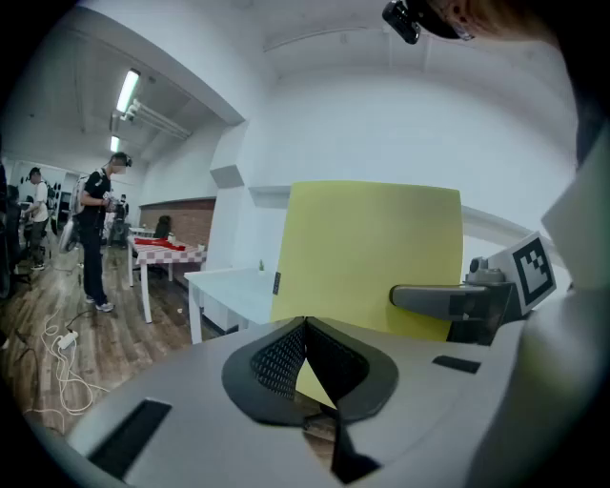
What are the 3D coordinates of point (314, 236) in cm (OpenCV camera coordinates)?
(1.1, -1.0, 18.0)

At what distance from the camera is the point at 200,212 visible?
1.75m

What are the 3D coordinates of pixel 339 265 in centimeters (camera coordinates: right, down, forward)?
(4.1, 2.5, 16.6)

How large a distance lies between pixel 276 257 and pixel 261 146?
1.08 metres

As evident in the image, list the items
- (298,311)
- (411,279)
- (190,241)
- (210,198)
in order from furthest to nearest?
1. (190,241)
2. (210,198)
3. (298,311)
4. (411,279)

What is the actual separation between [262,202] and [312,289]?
4.362 ft

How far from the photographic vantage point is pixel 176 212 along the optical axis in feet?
6.87

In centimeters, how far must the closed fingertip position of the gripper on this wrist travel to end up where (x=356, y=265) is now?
7.7

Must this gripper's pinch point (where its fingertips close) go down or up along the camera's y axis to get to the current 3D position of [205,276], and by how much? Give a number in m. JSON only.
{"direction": "down", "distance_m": 0.151}

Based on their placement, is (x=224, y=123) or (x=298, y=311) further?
(x=224, y=123)

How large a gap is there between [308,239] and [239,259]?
4.084 ft

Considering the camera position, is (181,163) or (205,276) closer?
(205,276)

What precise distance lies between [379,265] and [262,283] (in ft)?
2.83

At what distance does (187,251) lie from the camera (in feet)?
4.54

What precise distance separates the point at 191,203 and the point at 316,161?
2113mm

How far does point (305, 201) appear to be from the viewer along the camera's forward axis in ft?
0.63

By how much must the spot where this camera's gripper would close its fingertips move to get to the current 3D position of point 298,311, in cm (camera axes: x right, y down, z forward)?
(-1.6, 3.4, 6.8)

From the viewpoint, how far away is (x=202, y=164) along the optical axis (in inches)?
64.58

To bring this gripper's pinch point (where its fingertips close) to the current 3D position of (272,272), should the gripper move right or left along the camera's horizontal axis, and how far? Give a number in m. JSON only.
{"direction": "left", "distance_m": 0.300}

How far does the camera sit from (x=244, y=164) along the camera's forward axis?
3.731 feet

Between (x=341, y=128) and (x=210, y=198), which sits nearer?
(x=341, y=128)

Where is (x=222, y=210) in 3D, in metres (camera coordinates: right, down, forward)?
(-0.823, -0.344, 1.295)

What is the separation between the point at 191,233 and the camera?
1816mm

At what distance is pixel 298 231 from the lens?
190 mm

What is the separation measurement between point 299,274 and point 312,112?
4.980 feet

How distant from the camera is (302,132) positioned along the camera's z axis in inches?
41.65

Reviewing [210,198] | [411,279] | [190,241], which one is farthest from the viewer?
[190,241]
